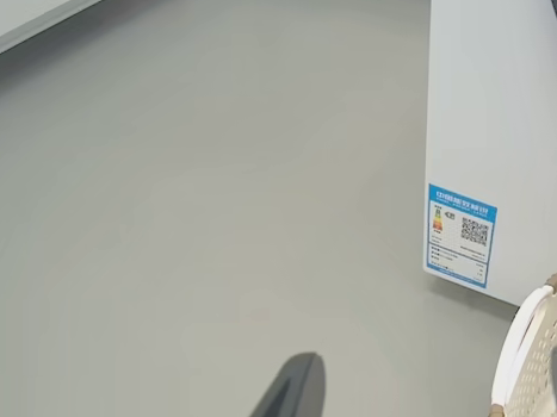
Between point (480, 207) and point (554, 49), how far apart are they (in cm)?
15.2

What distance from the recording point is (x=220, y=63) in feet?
3.17

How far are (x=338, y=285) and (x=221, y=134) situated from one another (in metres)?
0.31

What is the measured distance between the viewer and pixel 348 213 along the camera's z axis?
68.7cm

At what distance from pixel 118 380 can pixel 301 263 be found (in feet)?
0.68

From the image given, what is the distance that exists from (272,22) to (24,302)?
0.62 metres

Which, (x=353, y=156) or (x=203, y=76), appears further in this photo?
(x=203, y=76)

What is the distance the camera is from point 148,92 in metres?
0.93

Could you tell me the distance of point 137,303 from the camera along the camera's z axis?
0.63 meters

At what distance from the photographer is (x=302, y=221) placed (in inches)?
27.16

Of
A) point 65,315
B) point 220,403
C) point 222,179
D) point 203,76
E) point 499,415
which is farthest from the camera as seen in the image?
point 203,76

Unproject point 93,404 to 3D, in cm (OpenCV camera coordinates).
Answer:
(-16.2, 17.5, 55.2)

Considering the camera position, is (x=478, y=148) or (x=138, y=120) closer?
(x=478, y=148)

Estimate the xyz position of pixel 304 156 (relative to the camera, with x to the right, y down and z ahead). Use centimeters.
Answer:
(3.5, -6.5, 77.5)

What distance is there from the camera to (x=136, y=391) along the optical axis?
0.55 m

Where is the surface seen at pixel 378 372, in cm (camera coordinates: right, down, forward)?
(8.9, 15.0, 52.5)

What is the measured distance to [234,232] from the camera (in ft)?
2.26

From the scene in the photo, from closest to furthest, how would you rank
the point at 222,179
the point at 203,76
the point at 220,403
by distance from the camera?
1. the point at 220,403
2. the point at 222,179
3. the point at 203,76

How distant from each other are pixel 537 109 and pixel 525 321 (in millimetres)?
152

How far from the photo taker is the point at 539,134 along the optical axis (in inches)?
16.00

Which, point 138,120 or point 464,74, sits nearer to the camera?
point 464,74

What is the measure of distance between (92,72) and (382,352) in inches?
25.88

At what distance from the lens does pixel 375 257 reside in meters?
0.63
